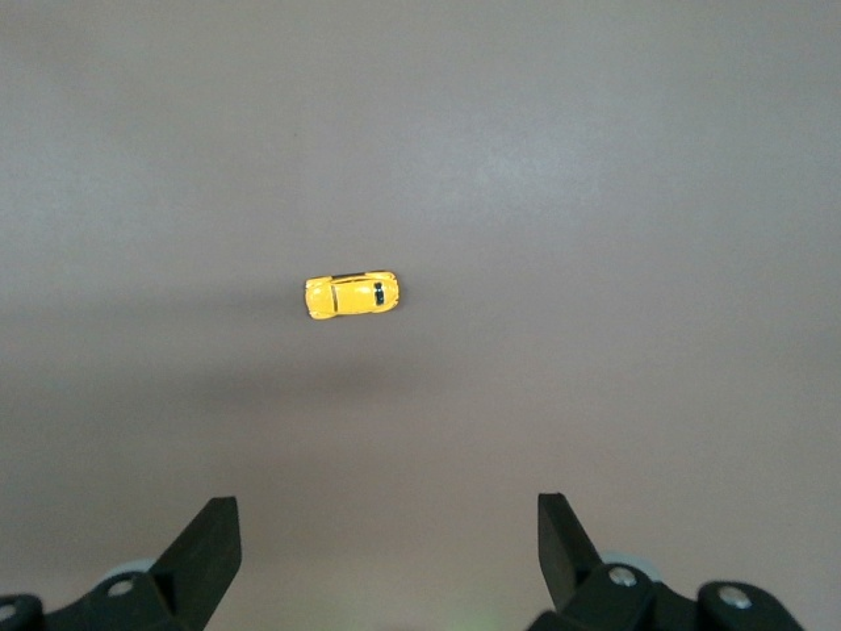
Measured end to end, the yellow beetle car is approximately 10cm.
